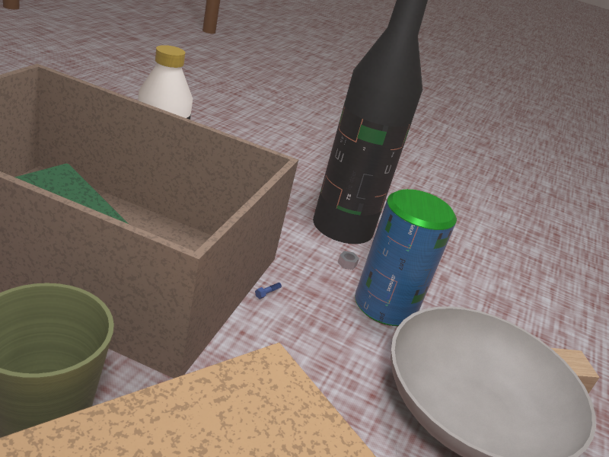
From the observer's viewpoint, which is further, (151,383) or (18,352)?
(151,383)

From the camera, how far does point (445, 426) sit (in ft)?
1.62

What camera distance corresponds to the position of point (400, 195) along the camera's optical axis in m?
0.56

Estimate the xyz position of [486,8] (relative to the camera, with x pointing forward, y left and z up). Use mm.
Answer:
(2397, -718, 869)

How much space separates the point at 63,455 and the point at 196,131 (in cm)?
34.9

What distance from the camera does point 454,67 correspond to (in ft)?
4.94

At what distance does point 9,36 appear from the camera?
101.4cm

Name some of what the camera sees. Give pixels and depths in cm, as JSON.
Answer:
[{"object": "can", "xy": [404, 255], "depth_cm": 54.7}, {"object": "cup", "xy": [49, 345], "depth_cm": 42.8}, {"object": "bolt", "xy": [264, 291], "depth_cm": 58.2}, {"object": "nut", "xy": [348, 260], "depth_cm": 65.7}]

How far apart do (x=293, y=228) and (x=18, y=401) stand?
0.40 m

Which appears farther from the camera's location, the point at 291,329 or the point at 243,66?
the point at 243,66

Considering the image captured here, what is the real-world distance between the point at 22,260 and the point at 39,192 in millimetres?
71

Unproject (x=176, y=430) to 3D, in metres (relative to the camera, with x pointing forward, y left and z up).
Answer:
(0.360, 0.076, -0.120)

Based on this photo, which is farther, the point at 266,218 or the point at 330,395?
the point at 266,218

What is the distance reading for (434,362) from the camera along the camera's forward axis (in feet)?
1.81

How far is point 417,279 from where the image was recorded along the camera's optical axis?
0.56m

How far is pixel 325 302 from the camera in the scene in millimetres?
602

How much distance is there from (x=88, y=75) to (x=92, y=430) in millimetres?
734

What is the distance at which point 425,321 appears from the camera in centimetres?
55.6
